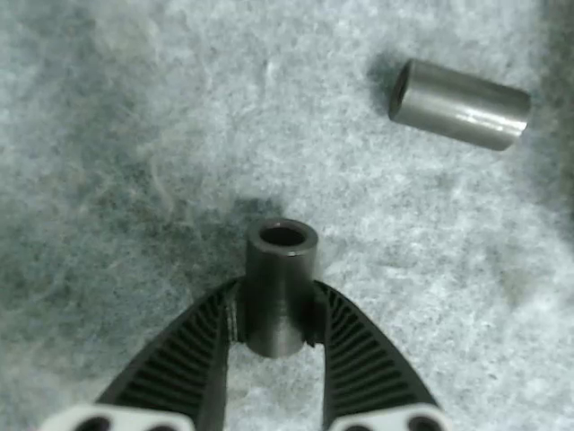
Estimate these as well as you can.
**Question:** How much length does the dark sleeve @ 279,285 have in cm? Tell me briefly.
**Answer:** It's 3.7 cm long.

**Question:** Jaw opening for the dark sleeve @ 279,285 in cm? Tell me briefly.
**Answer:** About 2.1 cm across.

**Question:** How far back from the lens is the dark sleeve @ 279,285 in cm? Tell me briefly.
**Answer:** 9.9 cm or so.

